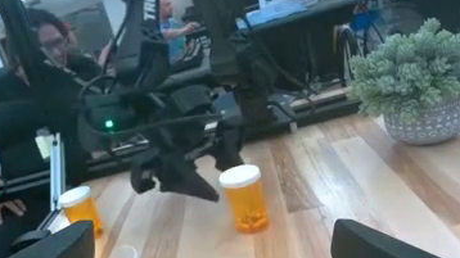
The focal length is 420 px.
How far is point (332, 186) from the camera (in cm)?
50.4
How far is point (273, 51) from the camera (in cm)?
125.2
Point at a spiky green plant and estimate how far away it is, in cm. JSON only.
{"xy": [425, 67], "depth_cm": 45.2}
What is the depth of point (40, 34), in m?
0.736
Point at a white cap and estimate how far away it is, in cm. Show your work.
Position in the image: (240, 176)
Edges: (219, 181), (260, 171)
Size in the image = sqrt((260 - 219)^2 + (181 - 171)^2) = 42 px
Real size ≈ 4.5 cm
Distance = focal length * real size / size in the image = 420 * 4.5 / 42 = 45.0 cm
